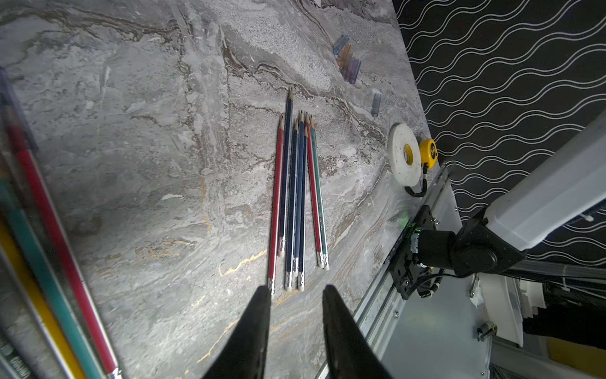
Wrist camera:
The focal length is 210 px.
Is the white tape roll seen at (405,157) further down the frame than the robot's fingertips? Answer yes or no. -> no
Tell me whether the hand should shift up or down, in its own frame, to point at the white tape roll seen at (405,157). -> down
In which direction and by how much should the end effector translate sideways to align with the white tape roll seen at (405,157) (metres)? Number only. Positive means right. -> 0.221
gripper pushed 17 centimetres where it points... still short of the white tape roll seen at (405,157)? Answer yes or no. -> yes
